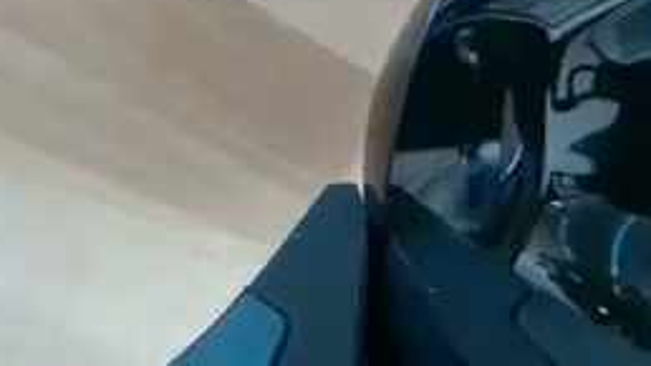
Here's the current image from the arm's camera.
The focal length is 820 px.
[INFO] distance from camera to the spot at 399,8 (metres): 0.176
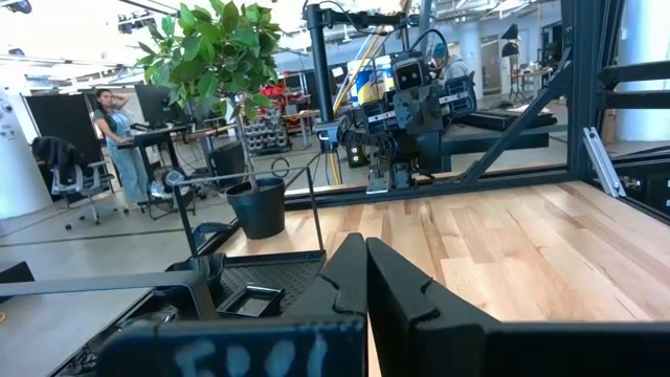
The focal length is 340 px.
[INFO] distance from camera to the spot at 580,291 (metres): 0.311
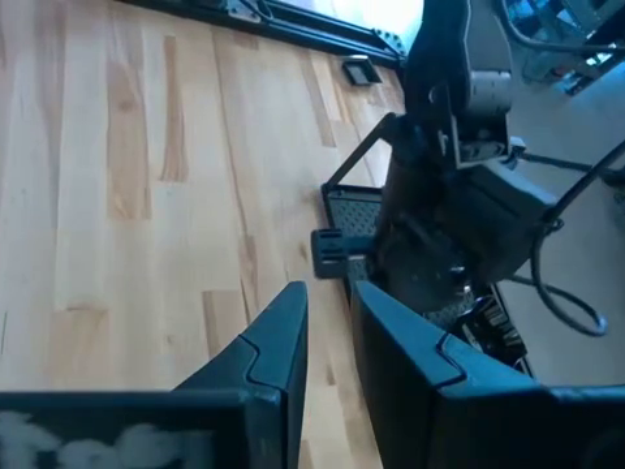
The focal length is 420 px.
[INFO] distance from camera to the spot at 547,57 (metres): 3.232
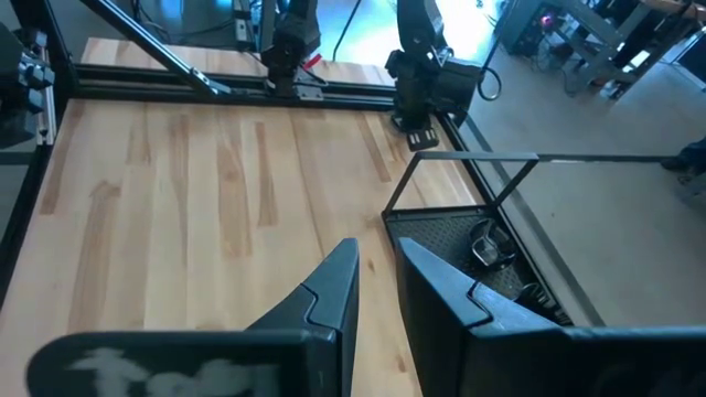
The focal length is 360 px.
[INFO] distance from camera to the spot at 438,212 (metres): 0.652
